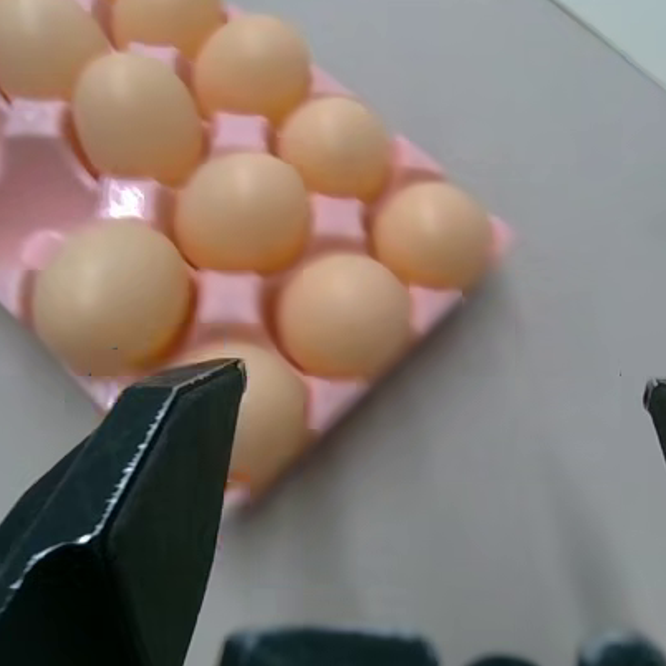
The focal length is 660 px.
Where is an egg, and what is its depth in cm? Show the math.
Pixel: (131, 143)
Opposite edges: (71, 106), (200, 126)
Size in pixels = √((200 - 71)² + (126 - 106)²) = 131 px
Actual size ≈ 4.0 cm
Distance = focal length × actual size / size in pixels = 660 × 4.0 / 131 = 20.2 cm
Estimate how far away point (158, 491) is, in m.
0.066
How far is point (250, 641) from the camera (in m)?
0.049
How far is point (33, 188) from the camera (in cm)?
20.7
